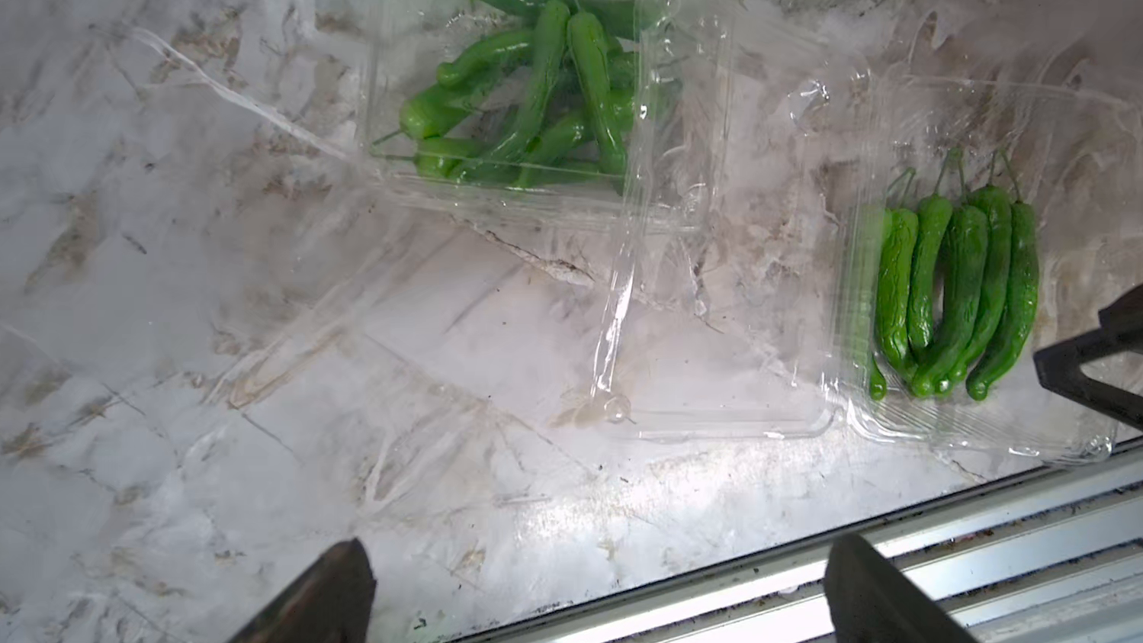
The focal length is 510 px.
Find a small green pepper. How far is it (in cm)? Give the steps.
Pixel: (505, 49)
Endpoints: (437, 70), (531, 44)
Size in pixels = √((531 - 437)² + (70 - 44)²) = 98 px
Physical size ≈ 5.0 cm
Distance from the camera = focal length × physical size / size in pixels = 510 × 5.0 / 98 = 26.0 cm
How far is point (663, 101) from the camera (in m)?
0.304
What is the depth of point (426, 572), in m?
0.292
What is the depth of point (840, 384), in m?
0.303
